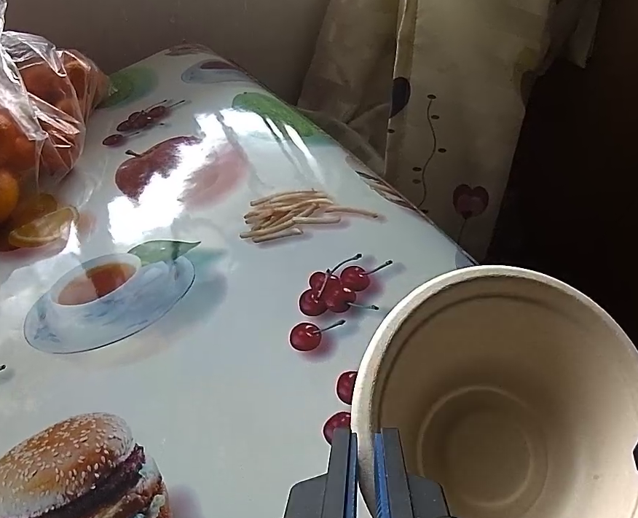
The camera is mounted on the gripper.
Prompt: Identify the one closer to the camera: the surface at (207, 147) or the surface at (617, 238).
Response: Going with the surface at (207, 147).

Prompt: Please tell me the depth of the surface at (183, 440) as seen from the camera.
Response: 195 mm from the camera.

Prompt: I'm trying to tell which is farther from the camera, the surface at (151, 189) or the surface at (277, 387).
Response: Probably the surface at (151, 189).

